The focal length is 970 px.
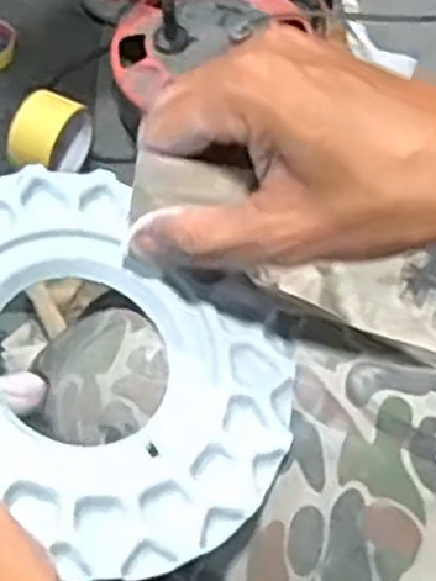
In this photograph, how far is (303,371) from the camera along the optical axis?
1.304ft

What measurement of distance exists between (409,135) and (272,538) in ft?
0.549

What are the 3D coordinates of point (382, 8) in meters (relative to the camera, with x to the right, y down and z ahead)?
(0.147, -0.254, 0.863)

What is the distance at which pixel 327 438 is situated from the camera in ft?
1.275

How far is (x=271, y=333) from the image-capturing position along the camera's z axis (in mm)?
403

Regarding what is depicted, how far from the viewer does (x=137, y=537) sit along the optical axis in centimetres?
33.6

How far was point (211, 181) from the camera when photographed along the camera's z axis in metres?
0.364

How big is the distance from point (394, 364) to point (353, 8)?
510 millimetres

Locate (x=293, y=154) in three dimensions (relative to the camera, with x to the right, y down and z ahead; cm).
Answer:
(2.6, -4.6, 32.9)

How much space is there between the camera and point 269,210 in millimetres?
342

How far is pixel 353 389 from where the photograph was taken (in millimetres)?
400

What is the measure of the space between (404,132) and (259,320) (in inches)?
4.55

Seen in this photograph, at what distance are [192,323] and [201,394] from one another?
0.030 m

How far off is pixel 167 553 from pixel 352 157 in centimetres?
14.8

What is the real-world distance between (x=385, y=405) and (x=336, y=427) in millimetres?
25

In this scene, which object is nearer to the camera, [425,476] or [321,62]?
[321,62]

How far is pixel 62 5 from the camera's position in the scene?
1.104m

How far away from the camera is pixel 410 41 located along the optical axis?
2.848 ft

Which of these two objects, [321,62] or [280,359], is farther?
[280,359]

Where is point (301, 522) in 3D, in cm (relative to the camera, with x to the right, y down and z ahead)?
(3.2, 8.9, 38.7)
